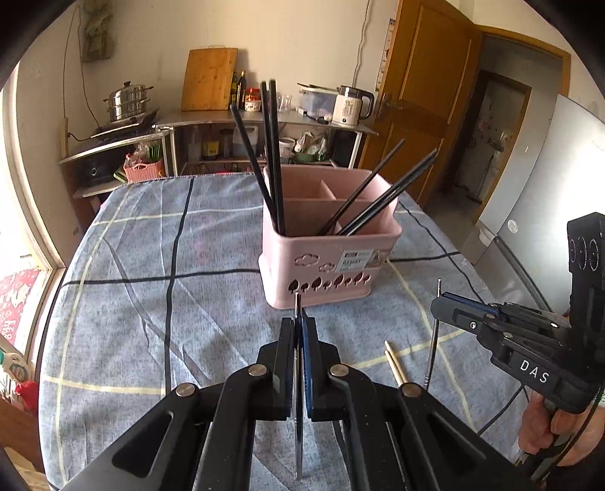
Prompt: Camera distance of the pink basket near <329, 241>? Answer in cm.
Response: 22.0 centimeters

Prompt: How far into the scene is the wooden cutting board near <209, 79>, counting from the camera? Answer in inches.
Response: 39.0 inches

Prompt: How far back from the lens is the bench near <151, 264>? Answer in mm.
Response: 286 millimeters

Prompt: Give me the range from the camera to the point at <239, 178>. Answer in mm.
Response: 491 millimeters

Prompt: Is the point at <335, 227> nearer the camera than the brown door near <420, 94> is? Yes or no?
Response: yes

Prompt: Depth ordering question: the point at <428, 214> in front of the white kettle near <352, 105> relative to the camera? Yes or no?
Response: no

